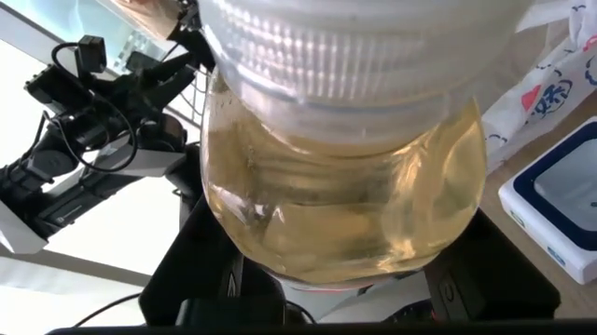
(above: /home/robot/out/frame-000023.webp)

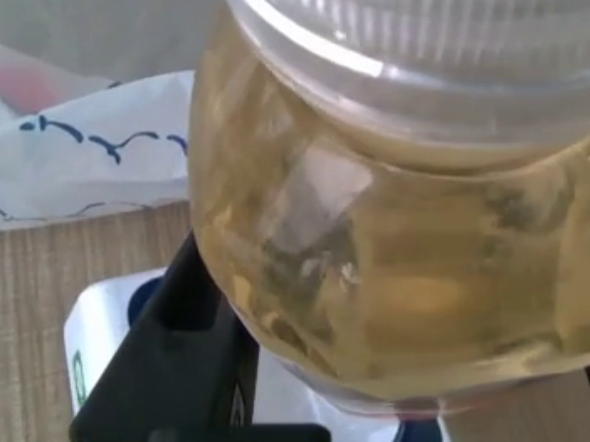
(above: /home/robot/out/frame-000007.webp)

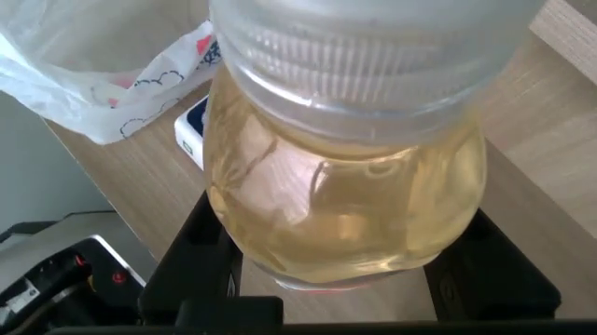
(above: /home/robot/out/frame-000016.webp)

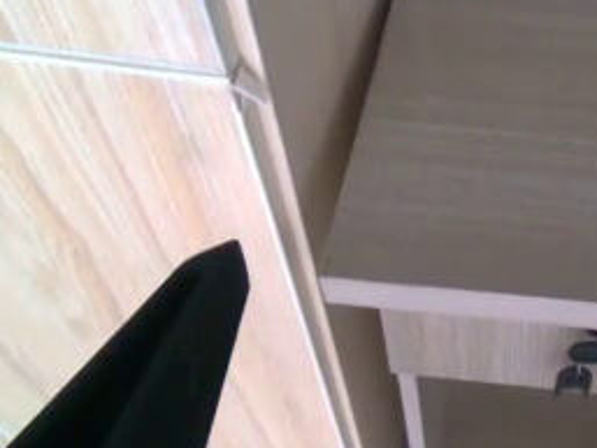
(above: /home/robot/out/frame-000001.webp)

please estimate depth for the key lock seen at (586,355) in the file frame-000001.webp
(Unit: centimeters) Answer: 45.5
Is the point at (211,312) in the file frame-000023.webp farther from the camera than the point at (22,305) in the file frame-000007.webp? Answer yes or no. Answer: No.
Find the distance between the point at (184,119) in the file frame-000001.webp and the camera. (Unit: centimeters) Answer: 44.4
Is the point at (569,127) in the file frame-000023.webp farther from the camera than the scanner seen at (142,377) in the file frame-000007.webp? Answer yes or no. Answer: Yes.
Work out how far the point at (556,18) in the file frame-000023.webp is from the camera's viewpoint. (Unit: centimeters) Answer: 29.5
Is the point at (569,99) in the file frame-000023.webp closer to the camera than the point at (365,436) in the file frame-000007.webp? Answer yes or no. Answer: No.
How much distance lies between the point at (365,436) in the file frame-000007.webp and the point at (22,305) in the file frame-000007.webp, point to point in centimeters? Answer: 13.4
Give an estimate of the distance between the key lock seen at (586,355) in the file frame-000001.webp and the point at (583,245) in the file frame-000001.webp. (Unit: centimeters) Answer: 7.2
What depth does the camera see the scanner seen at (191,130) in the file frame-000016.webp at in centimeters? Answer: 33.2
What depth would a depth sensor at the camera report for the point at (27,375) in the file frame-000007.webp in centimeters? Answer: 20.6
